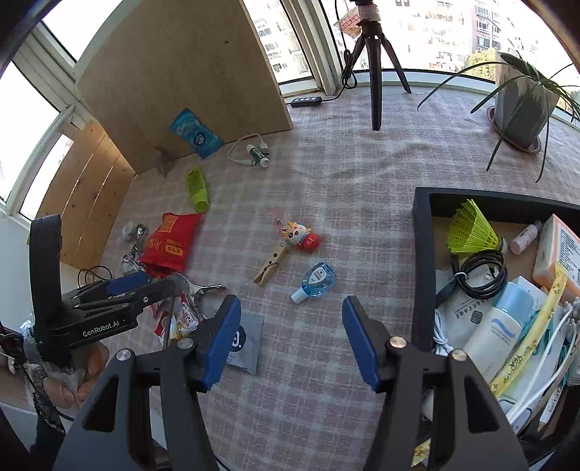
Locate the black tray and estimate the distance from the camera (mm). Return JSON.

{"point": [421, 254], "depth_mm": 187}

What depth does the camera see the spot at pixel x=463, y=344 at? I need it in mm. No need to be exact. Return JSON.

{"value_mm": 142}

